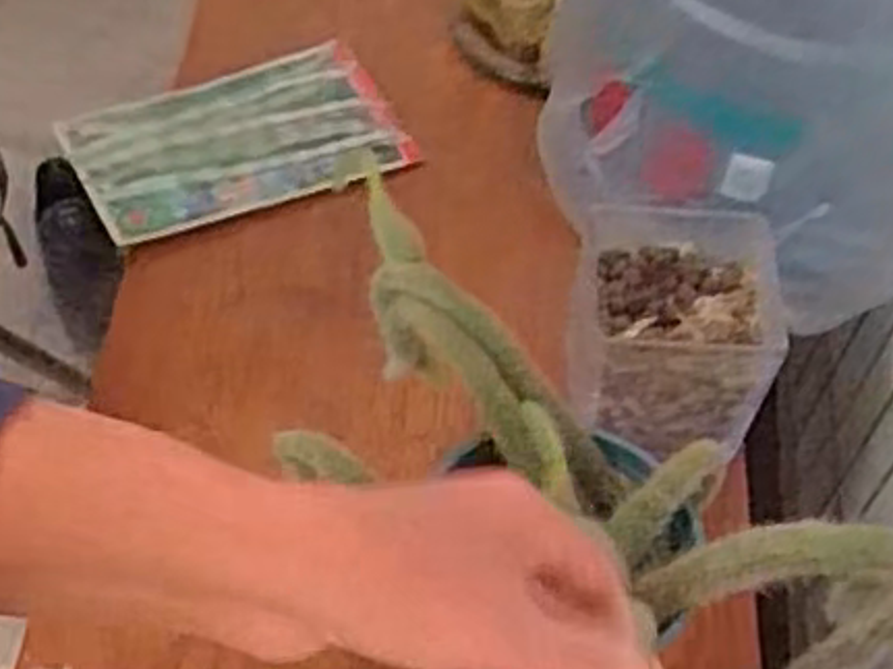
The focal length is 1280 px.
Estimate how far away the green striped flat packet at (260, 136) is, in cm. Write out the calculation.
Endpoints: (85, 195), (387, 103)
True size ≈ 25.8 cm
Size in the image = √((387 − 85)² + (195 − 103)²) = 316 px
Depth = focal length × true size ÷ size in the image = 1280 × 25.8 ÷ 316 = 104.5 cm
